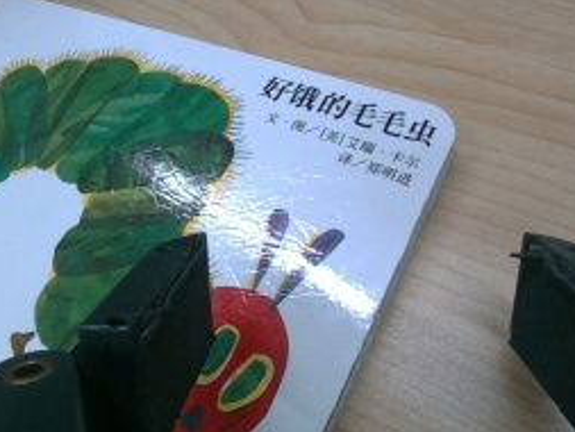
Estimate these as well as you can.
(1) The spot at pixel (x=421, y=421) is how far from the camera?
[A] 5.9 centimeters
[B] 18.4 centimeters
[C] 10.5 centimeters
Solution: [C]
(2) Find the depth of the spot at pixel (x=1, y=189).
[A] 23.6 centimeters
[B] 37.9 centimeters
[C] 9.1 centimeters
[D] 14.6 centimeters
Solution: [D]
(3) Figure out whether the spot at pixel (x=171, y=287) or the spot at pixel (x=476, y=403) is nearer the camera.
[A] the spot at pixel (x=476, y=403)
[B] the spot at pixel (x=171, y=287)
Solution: [B]
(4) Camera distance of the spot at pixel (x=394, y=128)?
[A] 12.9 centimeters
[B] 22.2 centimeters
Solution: [A]
